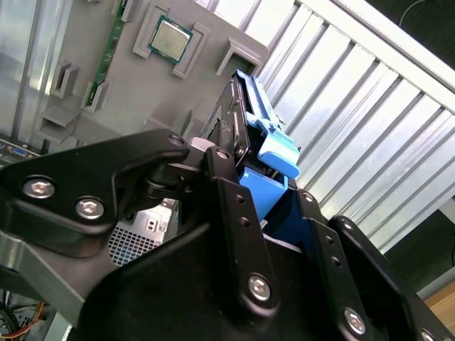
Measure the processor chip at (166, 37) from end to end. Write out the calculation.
True size ~ 3.5 cm
Endpoints: (154, 32), (186, 47)
Size in pixels = sqrt((186 - 154)**2 + (47 - 32)**2) = 35 px
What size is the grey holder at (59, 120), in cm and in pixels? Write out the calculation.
True size ~ 4.2 cm
Endpoints: (51, 141), (62, 107)
Size in pixels = sqrt((62 - 51)**2 + (141 - 107)**2) = 36 px
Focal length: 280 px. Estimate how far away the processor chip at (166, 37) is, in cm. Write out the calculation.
Depth = focal length * true size / size in pixels = 280 * 3.5 / 35 = 28.0 cm
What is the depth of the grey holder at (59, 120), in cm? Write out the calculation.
Depth = focal length * true size / size in pixels = 280 * 4.2 / 36 = 32.7 cm
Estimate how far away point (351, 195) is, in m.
0.43
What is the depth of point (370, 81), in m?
0.35
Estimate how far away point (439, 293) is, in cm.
78.4
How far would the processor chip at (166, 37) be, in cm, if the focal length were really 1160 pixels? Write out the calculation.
Depth = focal length * true size / size in pixels = 1160 * 3.5 / 35 = 116.0 cm
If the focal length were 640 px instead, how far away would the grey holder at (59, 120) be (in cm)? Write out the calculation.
Depth = focal length * true size / size in pixels = 640 * 4.2 / 36 = 74.7 cm
